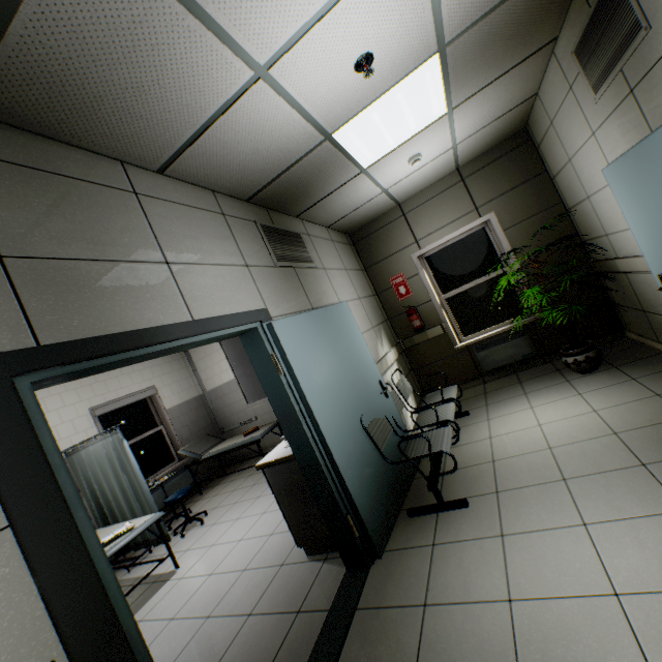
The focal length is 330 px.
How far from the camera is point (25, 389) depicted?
4.05 feet

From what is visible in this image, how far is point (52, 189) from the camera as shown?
164 centimetres

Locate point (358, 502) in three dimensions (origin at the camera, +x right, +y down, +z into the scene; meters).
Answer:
(0.22, 1.34, 2.60)

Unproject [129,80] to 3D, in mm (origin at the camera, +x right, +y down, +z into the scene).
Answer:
(-983, -1226, 1617)

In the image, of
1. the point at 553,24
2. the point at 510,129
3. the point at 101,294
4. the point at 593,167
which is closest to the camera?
the point at 101,294

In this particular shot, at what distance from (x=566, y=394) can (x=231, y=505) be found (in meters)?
4.99

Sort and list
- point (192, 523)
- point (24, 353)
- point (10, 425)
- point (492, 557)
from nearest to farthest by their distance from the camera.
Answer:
point (10, 425)
point (24, 353)
point (492, 557)
point (192, 523)

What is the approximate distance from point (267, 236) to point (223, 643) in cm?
340

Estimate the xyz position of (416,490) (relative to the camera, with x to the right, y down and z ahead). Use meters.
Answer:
(0.85, 1.59, 3.30)

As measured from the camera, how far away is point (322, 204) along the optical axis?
4109 millimetres

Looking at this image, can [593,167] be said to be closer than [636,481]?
No

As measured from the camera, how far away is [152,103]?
1.79 metres

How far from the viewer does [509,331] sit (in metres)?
5.21

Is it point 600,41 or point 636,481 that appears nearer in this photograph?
point 636,481

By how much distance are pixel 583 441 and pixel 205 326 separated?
3239 millimetres

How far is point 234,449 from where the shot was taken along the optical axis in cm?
614

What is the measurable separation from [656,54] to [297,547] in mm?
4667

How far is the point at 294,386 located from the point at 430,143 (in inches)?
127

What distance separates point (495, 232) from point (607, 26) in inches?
114

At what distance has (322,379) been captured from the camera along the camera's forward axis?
285 cm

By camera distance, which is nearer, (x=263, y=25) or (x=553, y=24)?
(x=263, y=25)

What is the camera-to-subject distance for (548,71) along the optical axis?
339 cm

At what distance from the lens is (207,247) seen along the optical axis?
2469mm
